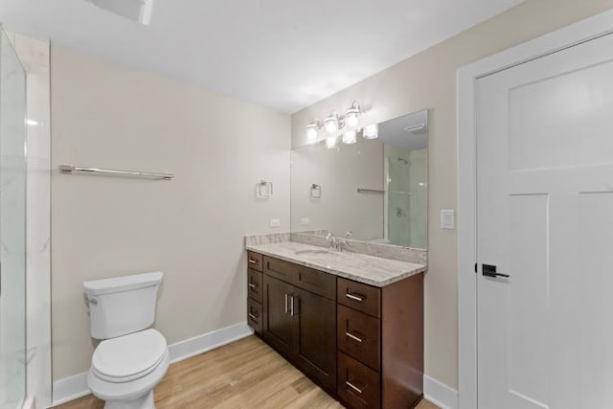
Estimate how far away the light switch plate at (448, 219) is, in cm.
166.2
